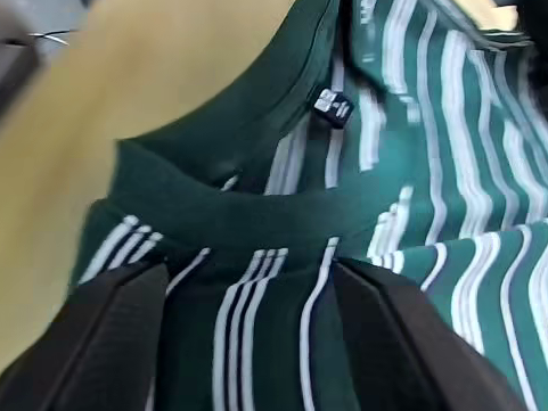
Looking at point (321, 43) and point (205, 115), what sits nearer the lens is point (205, 115).
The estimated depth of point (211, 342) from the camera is ten centimetres.
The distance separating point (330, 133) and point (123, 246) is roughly ten centimetres.
